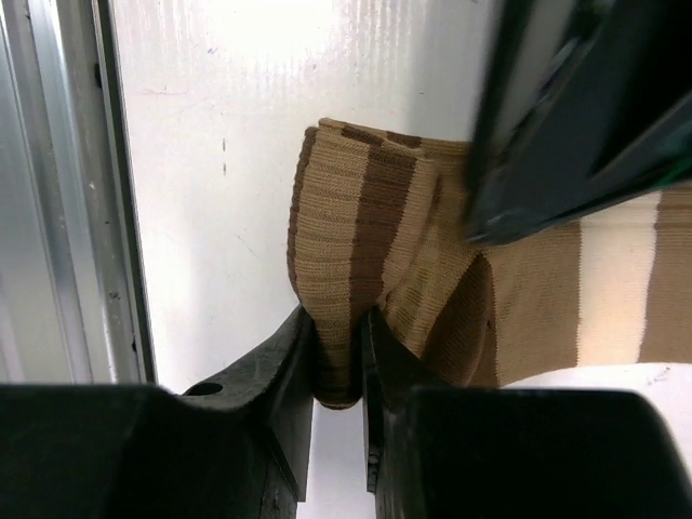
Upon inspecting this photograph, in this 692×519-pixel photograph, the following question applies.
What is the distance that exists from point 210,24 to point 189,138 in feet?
0.119

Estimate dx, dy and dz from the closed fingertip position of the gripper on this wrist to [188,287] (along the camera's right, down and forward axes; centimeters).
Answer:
(-5.7, -0.7, 1.1)

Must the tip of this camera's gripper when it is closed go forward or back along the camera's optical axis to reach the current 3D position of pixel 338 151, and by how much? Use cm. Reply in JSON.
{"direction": "back", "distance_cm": 3.1}

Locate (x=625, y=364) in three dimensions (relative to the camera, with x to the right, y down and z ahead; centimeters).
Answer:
(10.0, 4.0, 15.5)

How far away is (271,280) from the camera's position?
0.157 m

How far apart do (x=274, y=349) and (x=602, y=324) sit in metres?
0.117

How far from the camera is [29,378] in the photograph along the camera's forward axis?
0.577 ft

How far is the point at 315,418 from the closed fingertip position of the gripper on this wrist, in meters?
0.055

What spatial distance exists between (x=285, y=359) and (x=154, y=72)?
10.6 cm

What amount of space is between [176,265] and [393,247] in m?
0.083

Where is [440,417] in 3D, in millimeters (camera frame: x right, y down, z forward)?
(7, 12, 33)

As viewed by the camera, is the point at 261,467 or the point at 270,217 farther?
the point at 270,217

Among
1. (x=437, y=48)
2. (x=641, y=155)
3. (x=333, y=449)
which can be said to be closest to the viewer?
(x=641, y=155)

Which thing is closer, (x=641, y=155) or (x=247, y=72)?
(x=641, y=155)

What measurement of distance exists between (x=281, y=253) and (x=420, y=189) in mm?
56

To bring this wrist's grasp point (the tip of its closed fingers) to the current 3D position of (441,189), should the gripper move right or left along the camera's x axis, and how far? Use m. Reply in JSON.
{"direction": "right", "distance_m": 0.033}

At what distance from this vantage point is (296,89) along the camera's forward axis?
13.6 cm

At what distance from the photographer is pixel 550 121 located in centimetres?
8.2

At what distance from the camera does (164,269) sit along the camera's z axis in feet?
0.520

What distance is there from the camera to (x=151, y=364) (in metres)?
0.172

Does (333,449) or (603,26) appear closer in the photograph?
(603,26)

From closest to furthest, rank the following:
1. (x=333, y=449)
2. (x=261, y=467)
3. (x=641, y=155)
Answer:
(x=261, y=467) → (x=641, y=155) → (x=333, y=449)

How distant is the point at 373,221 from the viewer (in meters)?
0.123

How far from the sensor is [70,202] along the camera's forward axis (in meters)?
0.151

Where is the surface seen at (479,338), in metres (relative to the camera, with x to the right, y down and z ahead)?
(0.041, 0.027, 0.140)

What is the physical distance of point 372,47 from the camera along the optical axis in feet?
0.428
